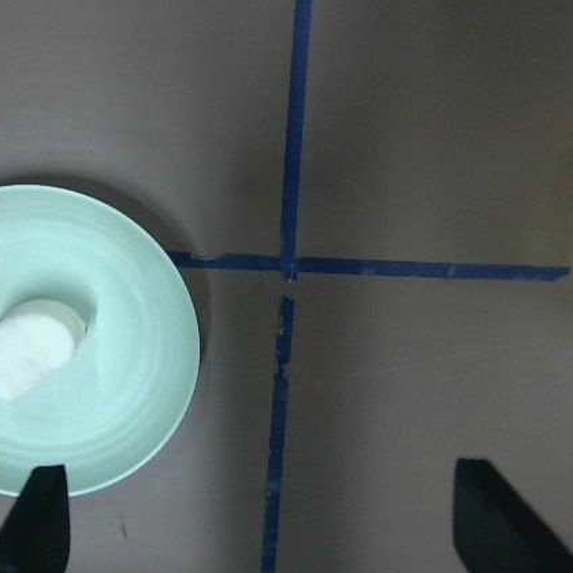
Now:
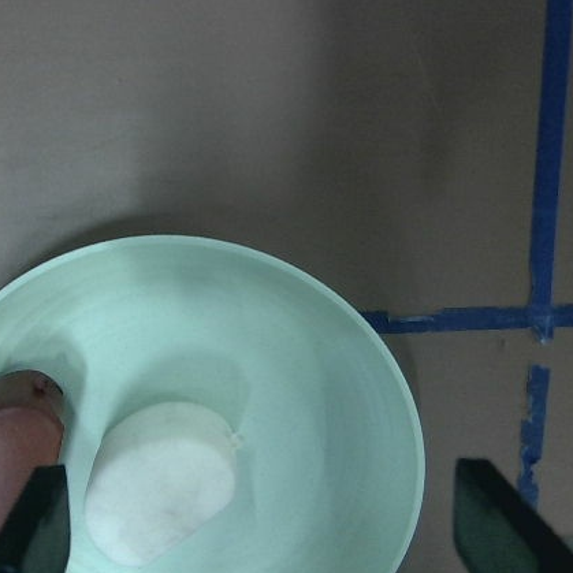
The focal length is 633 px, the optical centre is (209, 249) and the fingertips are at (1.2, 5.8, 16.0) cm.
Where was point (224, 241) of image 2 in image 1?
[82, 194]
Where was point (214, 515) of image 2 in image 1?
[60, 367]
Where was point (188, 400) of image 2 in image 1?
[54, 299]
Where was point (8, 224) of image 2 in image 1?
out of view
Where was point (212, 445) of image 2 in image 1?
[61, 321]
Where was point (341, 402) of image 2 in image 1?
[155, 310]
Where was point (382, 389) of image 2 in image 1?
[177, 301]
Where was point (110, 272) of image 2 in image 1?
[8, 209]
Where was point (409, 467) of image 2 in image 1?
[194, 353]
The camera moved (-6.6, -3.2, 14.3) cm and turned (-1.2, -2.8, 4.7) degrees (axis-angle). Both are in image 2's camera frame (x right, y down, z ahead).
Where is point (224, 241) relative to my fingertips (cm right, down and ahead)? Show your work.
In image 1: (82, 194)
Lens distortion: small
Without the rotation = (82, 194) rotated by (1.2, 2.8, -4.7) degrees = (109, 190)
Disparity in x = 109 - 224 = -115 px
Pixels from centre = 109 - 209 = -100 px
Depth = (focal length * move right - pixels from centre * move ahead) / disparity = (633 * (-6.6) - (-100) * 14.3) / (-115) = (-4177.8 - (-1430)) / (-115) = -2747.8 / (-115) = 23.9 cm
Right of the camera = (x - centre x) * depth / focal length = (224 - 209) * 23.9 / 633 = 0.6 cm
Down from the camera = (y - centre y) * depth / focal length = (241 - 249) * 23.9 / 633 = -0.3 cm
From the fingertips = (right, down, depth) - fingertips = (0.6, -0.3, 23.9) - (1.2, 5.8, 16.0) = (-0.6, -6.1, 7.9) cm
Would the fingertips close on that exact spot? no
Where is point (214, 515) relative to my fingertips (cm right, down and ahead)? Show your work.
In image 1: (60, 367)
Lens distortion: small
Without the rotation = (60, 367) rotated by (1.2, 2.8, -4.7) degrees = (102, 363)
Disparity in y = 363 - 515 = -152 px
Pixels from centre = 363 - 249 = 114 px
Depth = (focal length * move down - pixels from centre * move ahead) / disparity = (633 * (-3.2) - 114 * 14.3) / (-152) = (-2025.6 - 1630.2) / (-152) = -3655.8 / (-152) = 24.1 cm
Right of the camera = (x - centre x) * depth / focal length = (214 - 209) * 24.1 / 633 = 0.2 cm
Down from the camera = (y - centre y) * depth / focal length = (515 - 249) * 24.1 / 633 = 10.1 cm
From the fingertips = (right, down, depth) - fingertips = (0.2, 10.1, 24.1) - (1.2, 5.8, 16.0) = (-1.0, 4.3, 8.1) cm
Would the fingertips close on that exact spot? no
